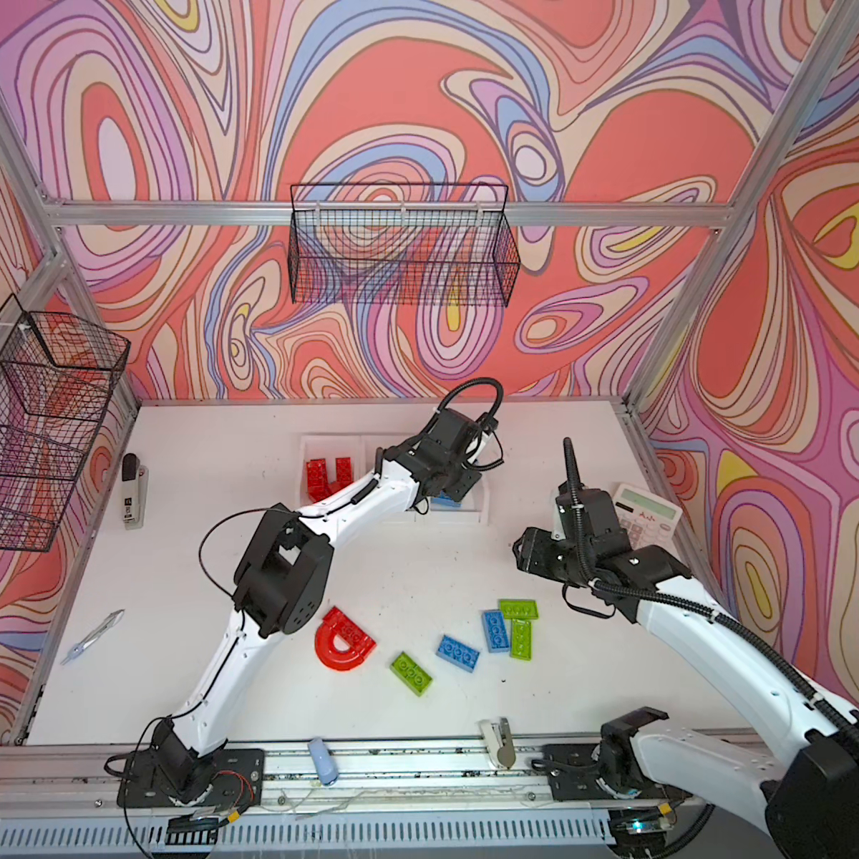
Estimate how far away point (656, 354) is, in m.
1.172
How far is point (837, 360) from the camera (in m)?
0.741
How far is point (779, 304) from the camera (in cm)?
84.6
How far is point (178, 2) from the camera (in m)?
0.732
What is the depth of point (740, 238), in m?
0.947
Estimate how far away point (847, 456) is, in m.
0.722
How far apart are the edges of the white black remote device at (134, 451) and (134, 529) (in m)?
0.168
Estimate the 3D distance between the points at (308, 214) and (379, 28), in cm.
27.6
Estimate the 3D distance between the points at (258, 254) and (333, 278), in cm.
15.0
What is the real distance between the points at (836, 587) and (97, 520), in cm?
125.8
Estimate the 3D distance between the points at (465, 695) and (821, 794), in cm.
48.5
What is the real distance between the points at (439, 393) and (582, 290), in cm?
38.4
